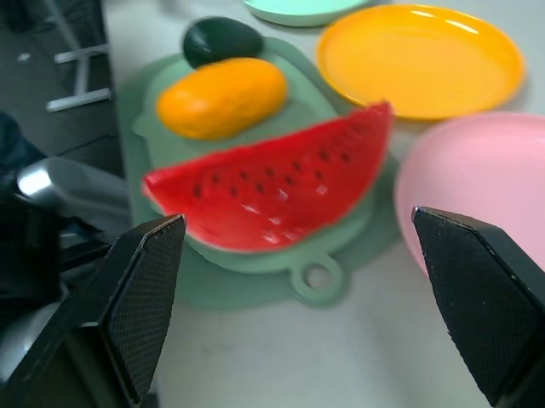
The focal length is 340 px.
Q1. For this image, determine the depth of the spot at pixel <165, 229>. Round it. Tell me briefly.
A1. Maybe 3 in.

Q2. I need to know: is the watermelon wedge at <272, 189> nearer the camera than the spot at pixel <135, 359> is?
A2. No.

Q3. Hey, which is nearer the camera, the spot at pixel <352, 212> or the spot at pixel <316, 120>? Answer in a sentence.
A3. The spot at pixel <352, 212> is nearer the lens.

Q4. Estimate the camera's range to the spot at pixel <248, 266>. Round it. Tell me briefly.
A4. Around 9 in.

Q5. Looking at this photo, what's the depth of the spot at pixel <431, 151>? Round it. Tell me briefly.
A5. Roughly 10 in.

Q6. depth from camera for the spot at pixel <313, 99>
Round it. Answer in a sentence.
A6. I'd estimate 13 in.

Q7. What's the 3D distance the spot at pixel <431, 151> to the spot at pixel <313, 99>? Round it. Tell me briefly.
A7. Roughly 5 in.

